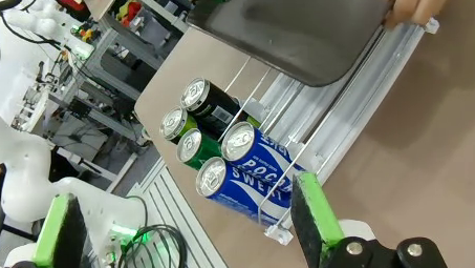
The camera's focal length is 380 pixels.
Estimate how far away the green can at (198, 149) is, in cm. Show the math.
Physical size ≈ 4.6 cm
Endpoints: (189, 165), (207, 136)
Size in pixels = √((207 - 189)² + (165 - 136)²) = 34 px
Depth = focal length · physical size / size in pixels = 380 · 4.6 / 34 = 51.4 cm
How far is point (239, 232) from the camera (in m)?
0.563
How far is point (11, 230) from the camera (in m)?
2.907
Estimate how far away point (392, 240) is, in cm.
37.9
